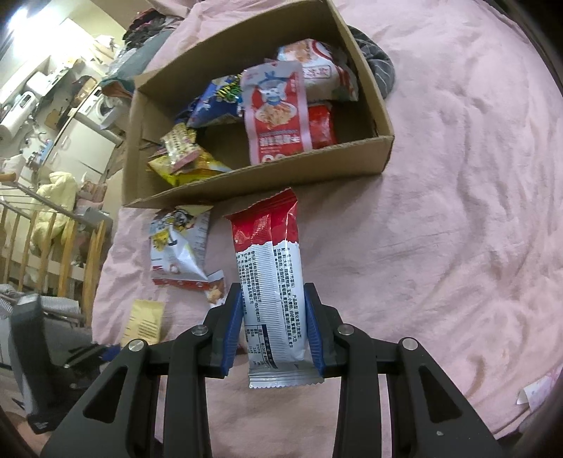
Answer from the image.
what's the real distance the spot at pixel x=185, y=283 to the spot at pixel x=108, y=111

Roughly 0.985 m.

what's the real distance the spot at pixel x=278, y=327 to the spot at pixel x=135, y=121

Roughly 0.303 m.

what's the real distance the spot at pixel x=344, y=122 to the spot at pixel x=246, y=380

Roughly 0.277 m.

